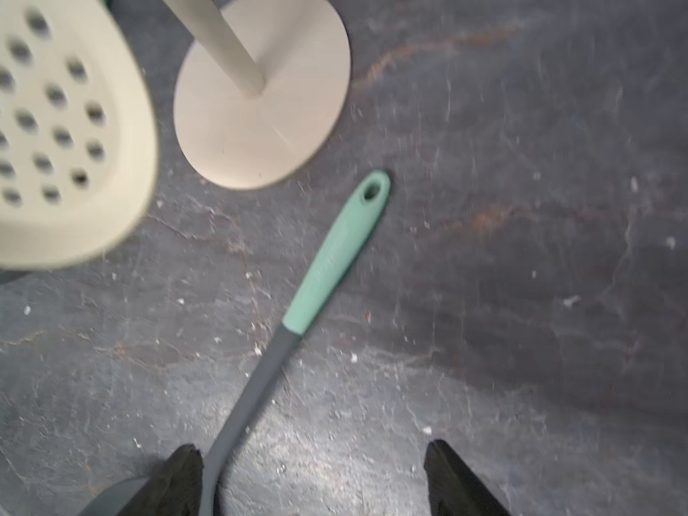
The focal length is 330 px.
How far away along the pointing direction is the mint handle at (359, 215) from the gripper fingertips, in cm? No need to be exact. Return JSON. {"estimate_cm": 13}
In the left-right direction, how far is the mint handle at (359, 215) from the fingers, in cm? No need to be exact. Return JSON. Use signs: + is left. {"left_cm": -3}
